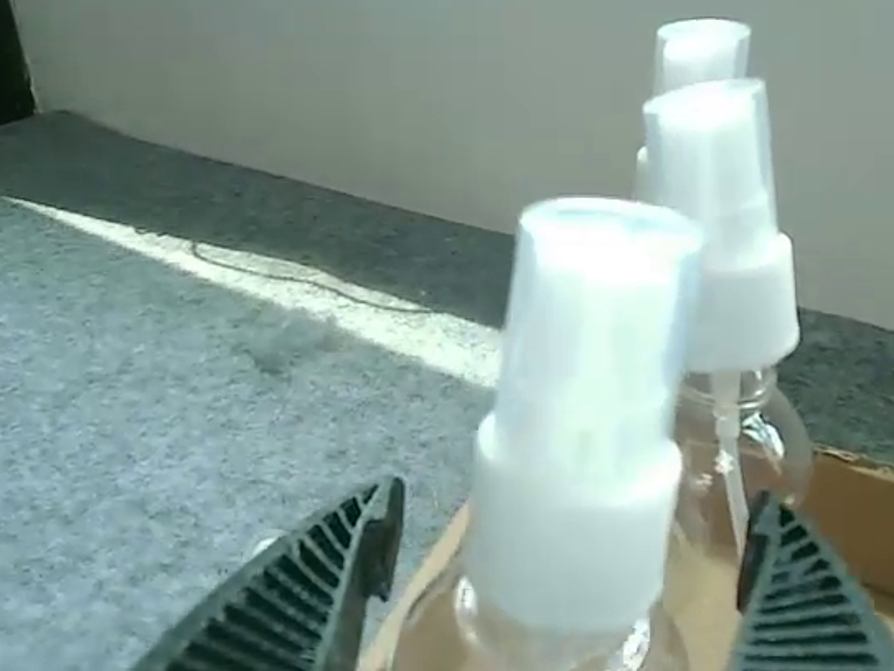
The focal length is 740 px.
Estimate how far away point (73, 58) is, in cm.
56.3
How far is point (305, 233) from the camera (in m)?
0.42
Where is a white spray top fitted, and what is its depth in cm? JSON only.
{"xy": [706, 129], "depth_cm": 10.6}
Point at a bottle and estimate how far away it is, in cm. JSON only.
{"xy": [743, 441], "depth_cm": 12.8}
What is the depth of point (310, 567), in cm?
10.0
